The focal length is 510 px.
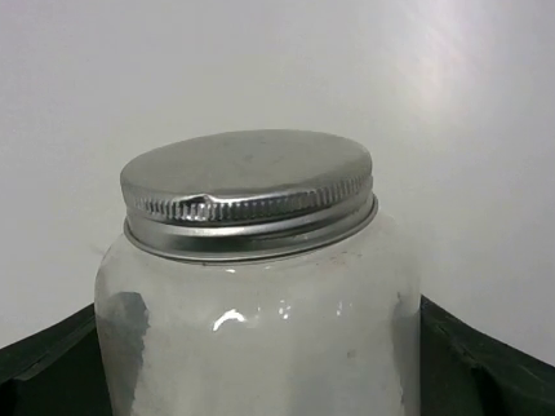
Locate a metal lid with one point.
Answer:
(248, 182)

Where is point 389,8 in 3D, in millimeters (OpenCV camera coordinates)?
(60, -107, 276)

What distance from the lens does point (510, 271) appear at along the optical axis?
0.852ft

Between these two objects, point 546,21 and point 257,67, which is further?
point 257,67

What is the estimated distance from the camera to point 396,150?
27.8cm

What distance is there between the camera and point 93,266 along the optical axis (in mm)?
352

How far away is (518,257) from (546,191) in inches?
1.42

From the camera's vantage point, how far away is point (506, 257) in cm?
26.0

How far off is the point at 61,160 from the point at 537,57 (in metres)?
0.302

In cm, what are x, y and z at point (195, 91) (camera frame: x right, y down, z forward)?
(-5.0, -7.2, 31.9)

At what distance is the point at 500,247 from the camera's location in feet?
0.856

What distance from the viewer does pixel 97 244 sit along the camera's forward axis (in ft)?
1.149

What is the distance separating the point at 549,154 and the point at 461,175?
43mm

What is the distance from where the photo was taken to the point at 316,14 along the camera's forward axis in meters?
0.291

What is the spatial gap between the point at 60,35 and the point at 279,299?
0.323 meters

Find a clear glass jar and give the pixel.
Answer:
(260,357)

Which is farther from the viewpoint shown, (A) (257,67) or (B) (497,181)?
(A) (257,67)

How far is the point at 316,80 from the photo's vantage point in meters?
0.292

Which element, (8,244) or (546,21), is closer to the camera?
(546,21)
